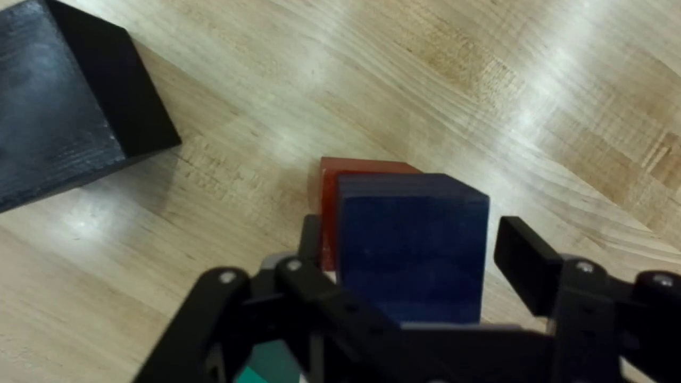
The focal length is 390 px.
The camera is separated from the point at (x=236, y=220) by 240 millimetres.
The point at (x=530, y=324) is at a depth of 264 millimetres.
From where the picture was taken, the point at (x=187, y=335) is about 88 millimetres away.
The direct distance between the point at (x=577, y=290) and the point at (x=236, y=220) works out to 188 millimetres.
The point at (x=105, y=151) lies at roughly 161 millimetres from the camera.
As the crow flies, the point at (x=187, y=335) to the point at (x=530, y=324) is 246 millimetres.
